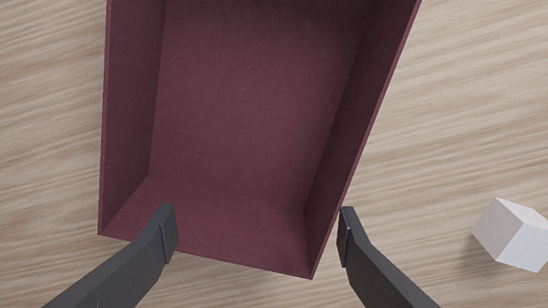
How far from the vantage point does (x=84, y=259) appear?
0.345 m

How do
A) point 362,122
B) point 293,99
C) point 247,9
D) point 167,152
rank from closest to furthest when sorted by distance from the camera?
point 362,122 < point 247,9 < point 293,99 < point 167,152

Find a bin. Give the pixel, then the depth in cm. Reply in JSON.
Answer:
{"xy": [242, 120], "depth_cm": 27.6}

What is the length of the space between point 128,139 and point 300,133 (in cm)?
13.4

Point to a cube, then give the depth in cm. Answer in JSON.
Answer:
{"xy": [514, 234], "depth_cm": 27.1}

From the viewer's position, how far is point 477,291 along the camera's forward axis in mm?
348

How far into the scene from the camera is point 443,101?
26.8 centimetres

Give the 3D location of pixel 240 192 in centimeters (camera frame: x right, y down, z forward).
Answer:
(-3.1, 3.5, 30.4)

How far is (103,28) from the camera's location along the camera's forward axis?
0.827 feet

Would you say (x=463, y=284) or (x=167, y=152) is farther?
(x=463, y=284)

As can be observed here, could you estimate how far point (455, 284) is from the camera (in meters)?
0.345

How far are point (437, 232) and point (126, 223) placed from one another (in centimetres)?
27.7

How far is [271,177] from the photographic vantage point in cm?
29.7

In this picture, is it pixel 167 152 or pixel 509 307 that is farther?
pixel 509 307

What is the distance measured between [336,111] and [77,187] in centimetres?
24.7

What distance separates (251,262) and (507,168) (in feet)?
0.779

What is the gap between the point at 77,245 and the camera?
0.337m

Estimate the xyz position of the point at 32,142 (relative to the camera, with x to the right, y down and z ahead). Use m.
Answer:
(-0.213, -0.010, 0.292)

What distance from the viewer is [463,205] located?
30.7 centimetres
